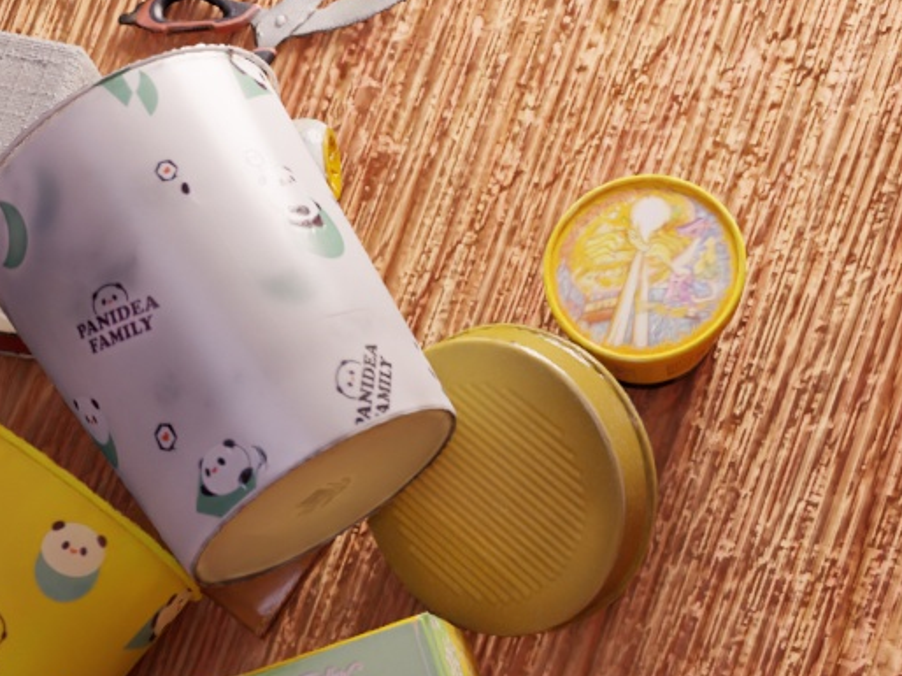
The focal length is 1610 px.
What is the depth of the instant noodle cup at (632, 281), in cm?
101.7
